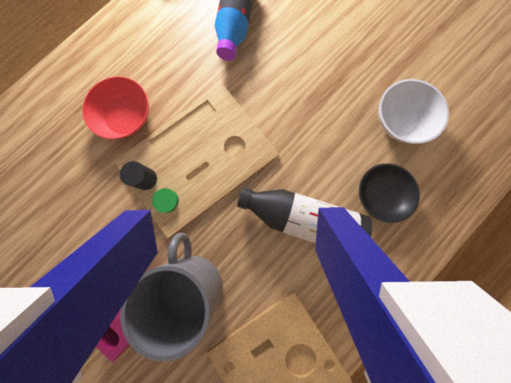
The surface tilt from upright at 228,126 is 90°.
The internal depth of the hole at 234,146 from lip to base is 0.6cm.
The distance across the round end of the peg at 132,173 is 3.5cm.
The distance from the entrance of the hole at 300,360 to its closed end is 0.6cm.
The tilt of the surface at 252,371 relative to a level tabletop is 0°.
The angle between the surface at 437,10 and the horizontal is 0°.
